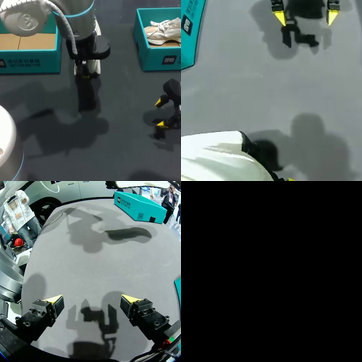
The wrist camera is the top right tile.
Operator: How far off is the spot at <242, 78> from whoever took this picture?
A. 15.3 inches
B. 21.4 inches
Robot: A
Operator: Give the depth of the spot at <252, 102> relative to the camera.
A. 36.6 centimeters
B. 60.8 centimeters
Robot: A
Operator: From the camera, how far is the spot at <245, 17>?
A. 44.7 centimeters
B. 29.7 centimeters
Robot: A
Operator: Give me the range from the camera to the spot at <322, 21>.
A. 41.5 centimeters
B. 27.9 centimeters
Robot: A
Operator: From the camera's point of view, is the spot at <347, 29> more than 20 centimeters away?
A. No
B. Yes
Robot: B
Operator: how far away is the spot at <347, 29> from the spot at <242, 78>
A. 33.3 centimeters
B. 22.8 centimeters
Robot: A
